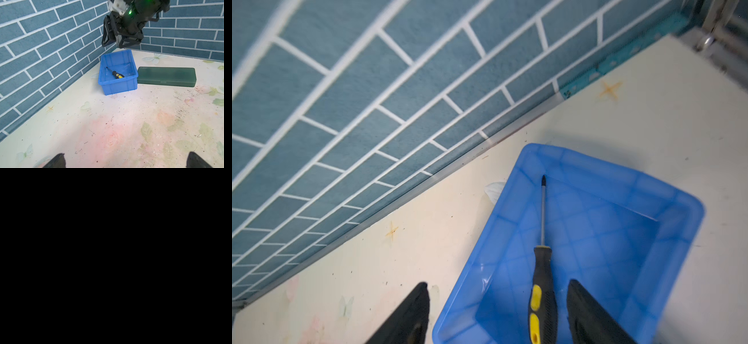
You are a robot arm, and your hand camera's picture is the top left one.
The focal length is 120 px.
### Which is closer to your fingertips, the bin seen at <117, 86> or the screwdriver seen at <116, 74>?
the bin

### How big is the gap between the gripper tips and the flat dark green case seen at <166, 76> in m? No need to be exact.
0.36m

